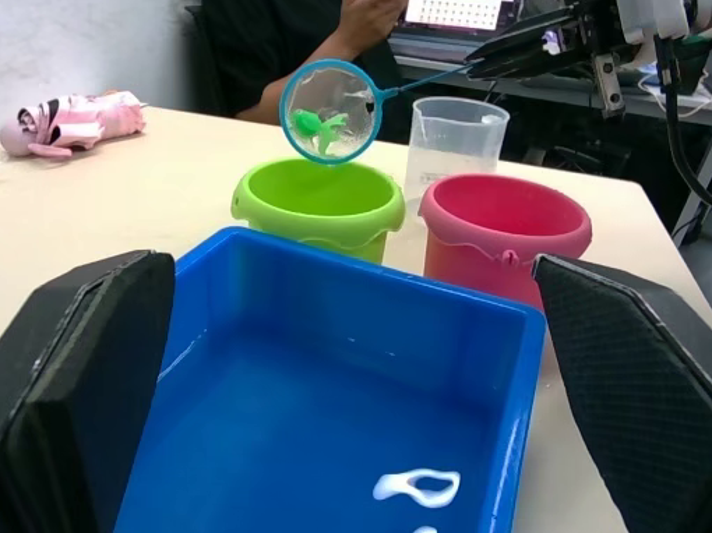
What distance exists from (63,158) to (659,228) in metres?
0.68

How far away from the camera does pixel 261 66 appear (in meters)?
1.02

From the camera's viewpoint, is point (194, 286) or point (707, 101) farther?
point (707, 101)

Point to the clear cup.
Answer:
(455, 147)

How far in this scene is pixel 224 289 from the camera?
1.122 ft

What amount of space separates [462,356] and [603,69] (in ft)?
0.72

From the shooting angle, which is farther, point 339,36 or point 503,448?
point 339,36

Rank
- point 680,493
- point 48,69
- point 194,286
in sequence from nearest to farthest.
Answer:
1. point 680,493
2. point 194,286
3. point 48,69

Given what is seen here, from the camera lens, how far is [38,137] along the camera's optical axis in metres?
0.63

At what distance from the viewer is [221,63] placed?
3.372 feet

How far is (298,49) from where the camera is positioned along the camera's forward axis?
1.05 meters

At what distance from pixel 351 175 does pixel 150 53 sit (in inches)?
26.85

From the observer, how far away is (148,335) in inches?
3.33

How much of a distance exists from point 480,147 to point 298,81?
187mm

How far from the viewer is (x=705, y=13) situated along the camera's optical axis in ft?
1.08

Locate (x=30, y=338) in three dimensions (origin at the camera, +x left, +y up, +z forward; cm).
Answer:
(3.9, -0.9, 6.4)

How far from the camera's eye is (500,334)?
0.966 ft

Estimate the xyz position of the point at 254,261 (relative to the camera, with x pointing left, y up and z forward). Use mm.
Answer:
(64, 3, 342)
